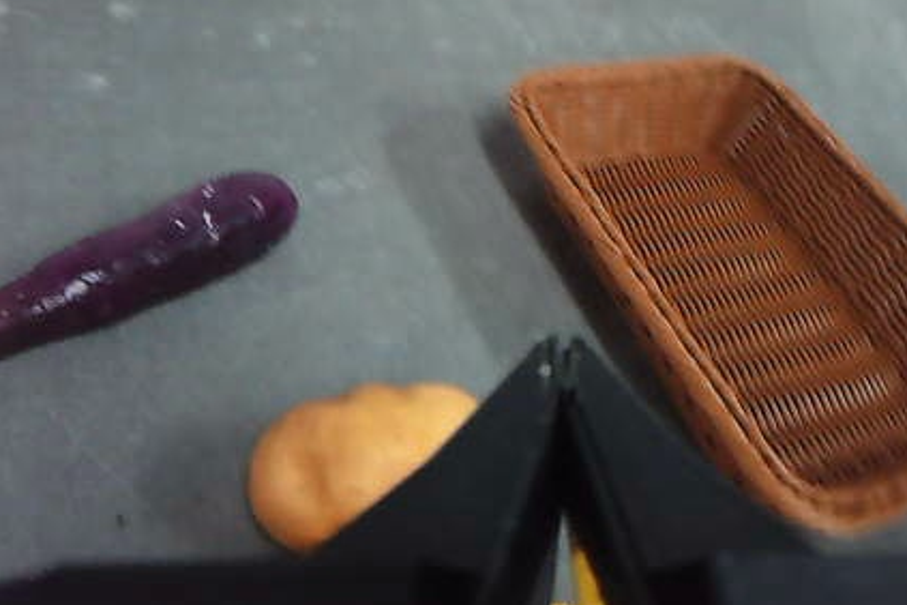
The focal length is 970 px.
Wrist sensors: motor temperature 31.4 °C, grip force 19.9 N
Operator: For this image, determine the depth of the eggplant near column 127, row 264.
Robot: Depth: 413mm.
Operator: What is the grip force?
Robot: 19.9 N
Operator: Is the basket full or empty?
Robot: The basket is empty.
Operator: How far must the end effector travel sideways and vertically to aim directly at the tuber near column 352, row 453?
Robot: About 75mm left and 144mm down.
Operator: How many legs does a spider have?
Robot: A spider has eight legs.
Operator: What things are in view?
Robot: A brown woven basket, a long glossy purple vegetable, a lumpy yellowish-orange item and the black gripper jaws are in view.
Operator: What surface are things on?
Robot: A plain grey surface
